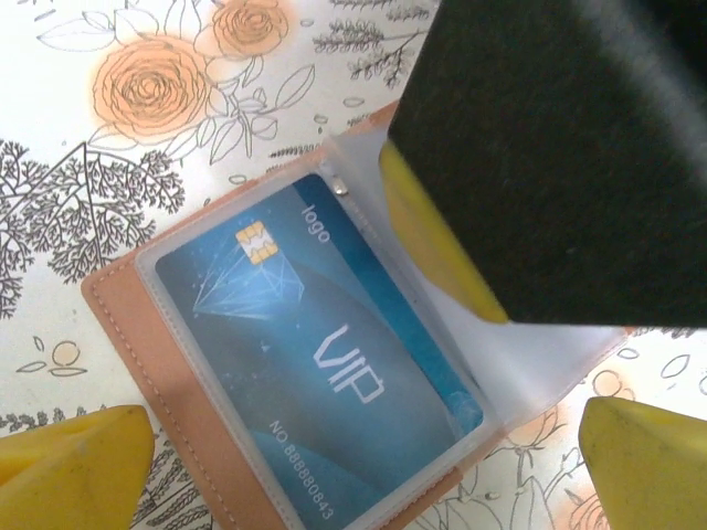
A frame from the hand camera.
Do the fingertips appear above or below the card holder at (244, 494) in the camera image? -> Above.
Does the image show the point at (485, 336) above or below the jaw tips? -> Above.
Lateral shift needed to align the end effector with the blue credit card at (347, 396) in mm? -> 5 left
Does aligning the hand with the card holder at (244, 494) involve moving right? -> No.
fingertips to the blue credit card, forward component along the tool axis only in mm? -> 18
